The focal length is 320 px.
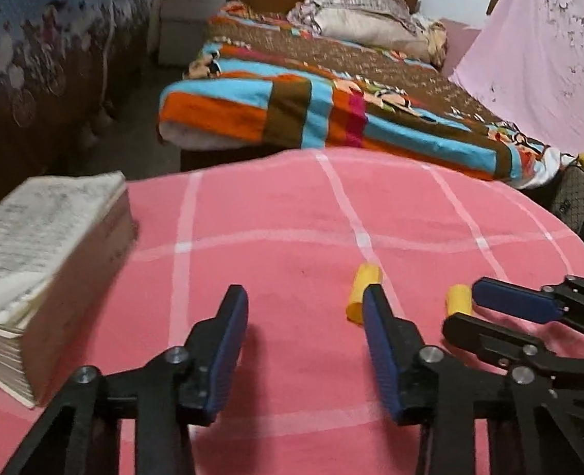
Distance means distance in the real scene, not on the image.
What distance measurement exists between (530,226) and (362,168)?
0.580ft

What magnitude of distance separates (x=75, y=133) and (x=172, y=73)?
43.87 inches

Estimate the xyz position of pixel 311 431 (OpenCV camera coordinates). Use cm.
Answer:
(0.7, 7.5, 10.5)

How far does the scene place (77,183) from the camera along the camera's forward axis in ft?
0.537

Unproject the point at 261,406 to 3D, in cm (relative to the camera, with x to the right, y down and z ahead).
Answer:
(-1.2, 6.5, 11.0)

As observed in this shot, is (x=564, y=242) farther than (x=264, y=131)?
No

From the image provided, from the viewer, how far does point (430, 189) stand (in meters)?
0.251

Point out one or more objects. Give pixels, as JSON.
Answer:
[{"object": "thick open book", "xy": [30, 269]}]

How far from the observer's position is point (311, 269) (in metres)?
0.165

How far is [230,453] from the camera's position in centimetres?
9.4

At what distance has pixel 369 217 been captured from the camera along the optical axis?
20.9 centimetres

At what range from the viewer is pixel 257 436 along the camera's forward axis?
101mm

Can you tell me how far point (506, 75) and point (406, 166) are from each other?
1607mm

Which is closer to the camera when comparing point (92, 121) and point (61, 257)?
point (61, 257)

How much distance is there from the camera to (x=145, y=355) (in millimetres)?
118

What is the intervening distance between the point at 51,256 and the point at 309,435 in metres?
0.130

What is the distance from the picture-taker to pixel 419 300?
6.45 inches

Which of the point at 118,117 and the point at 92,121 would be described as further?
the point at 118,117
